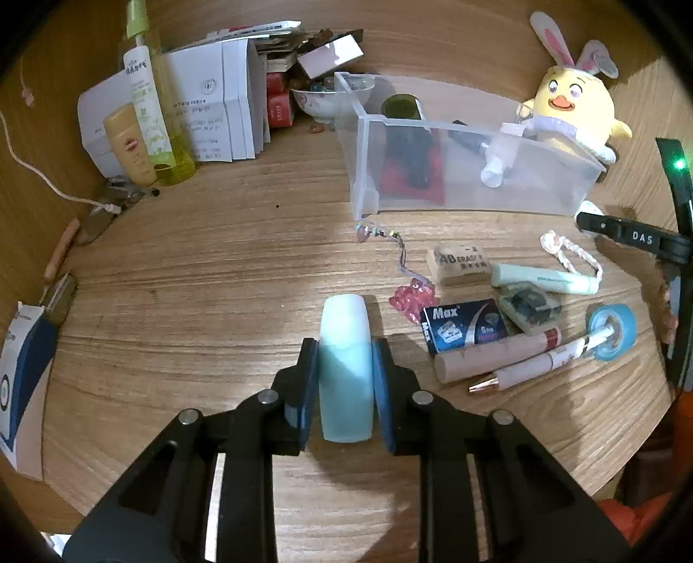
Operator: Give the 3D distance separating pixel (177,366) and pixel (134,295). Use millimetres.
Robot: ~75 millimeters
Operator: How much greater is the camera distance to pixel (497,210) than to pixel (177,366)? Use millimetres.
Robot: ~81 millimeters
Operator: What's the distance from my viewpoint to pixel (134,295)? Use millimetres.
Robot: ~147 millimeters
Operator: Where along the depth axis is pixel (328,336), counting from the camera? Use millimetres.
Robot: ~120 millimeters
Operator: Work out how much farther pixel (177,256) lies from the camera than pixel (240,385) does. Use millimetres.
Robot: ~50 millimeters
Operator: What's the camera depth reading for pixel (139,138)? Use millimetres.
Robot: ~177 millimeters
